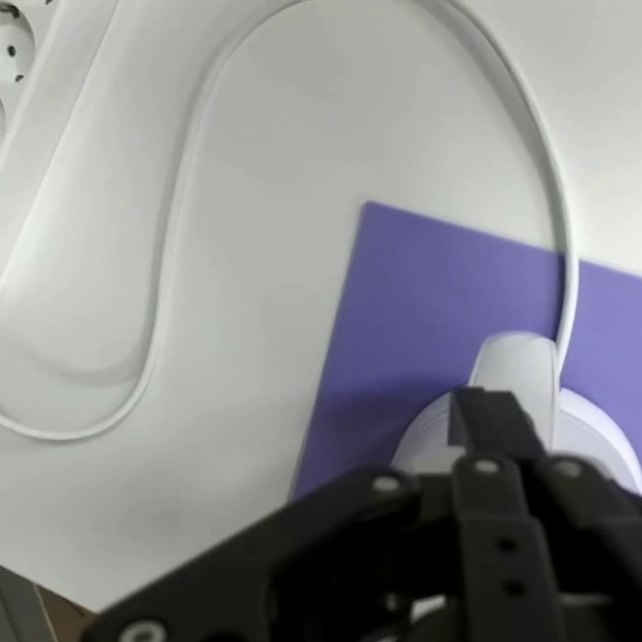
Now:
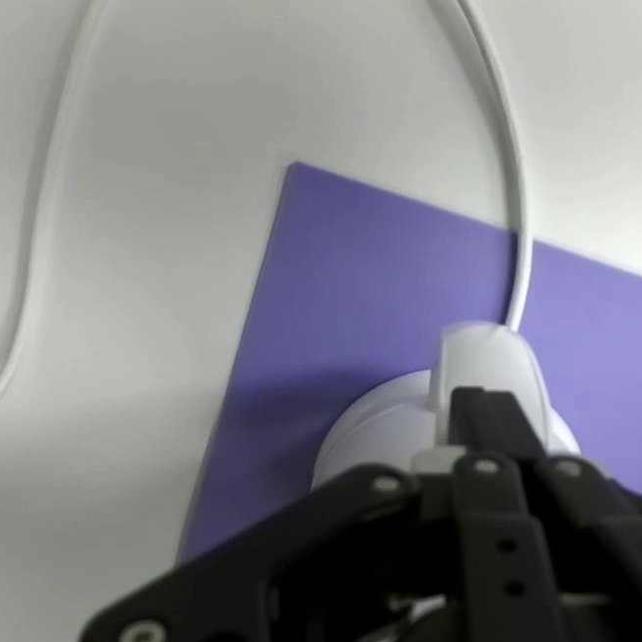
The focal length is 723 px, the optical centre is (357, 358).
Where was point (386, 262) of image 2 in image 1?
[448, 284]
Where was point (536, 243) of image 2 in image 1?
[583, 262]
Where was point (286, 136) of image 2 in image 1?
[360, 179]
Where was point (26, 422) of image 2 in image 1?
[156, 425]
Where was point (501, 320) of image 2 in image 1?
[552, 333]
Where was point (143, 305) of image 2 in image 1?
[247, 326]
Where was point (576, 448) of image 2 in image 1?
[630, 454]
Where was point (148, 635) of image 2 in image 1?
on the gripper
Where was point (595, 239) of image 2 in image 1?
[637, 257]
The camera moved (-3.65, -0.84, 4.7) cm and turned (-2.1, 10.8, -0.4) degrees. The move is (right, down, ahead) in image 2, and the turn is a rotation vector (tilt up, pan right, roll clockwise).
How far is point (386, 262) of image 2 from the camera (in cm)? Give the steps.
Match in image 1: (448, 284)
Lens distortion: small
With the camera's turn undone = (448, 284) rotated by (2.1, -10.8, 0.4) degrees = (312, 258)
Disparity in x = 312 - 386 = -74 px
Pixels from centre = 312 - 357 = -45 px
Depth = (focal length * move right - pixels from centre * move ahead) / disparity = (723 * (-3.65) - (-45) * 4.7) / (-74) = (-2638.95 - (-211.5)) / (-74) = -2427.45 / (-74) = 32.8 cm
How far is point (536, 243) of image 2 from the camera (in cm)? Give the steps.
Match in image 1: (583, 262)
Lens distortion: small
With the camera's turn undone = (583, 262) rotated by (2.1, -10.8, 0.4) degrees = (442, 240)
Disparity in x = 442 - 536 = -94 px
Pixels from centre = 442 - 357 = 85 px
Depth = (focal length * move right - pixels from centre * move ahead) / disparity = (723 * (-3.65) - 85 * 4.7) / (-94) = (-2638.95 - 399.5) / (-94) = -3038.45 / (-94) = 32.3 cm
